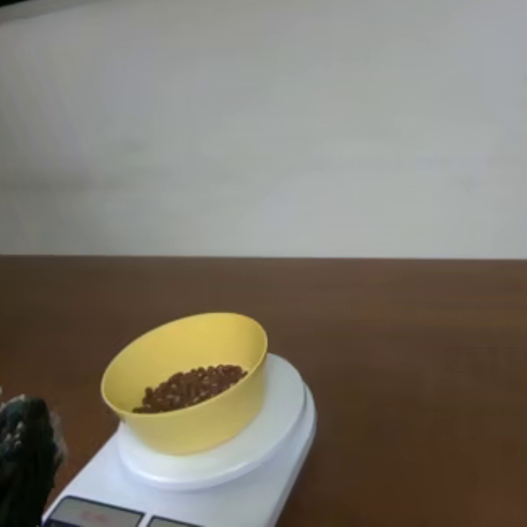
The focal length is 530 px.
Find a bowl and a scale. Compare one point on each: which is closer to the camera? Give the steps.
Bowl: at (206, 339), depth ≈ 43.0 cm
Scale: at (221, 487), depth ≈ 34.0 cm
Comparison: 34.0 < 43.0
Closer to the camera: scale
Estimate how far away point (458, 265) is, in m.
0.628
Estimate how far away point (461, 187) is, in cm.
60.7
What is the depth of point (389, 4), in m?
0.555
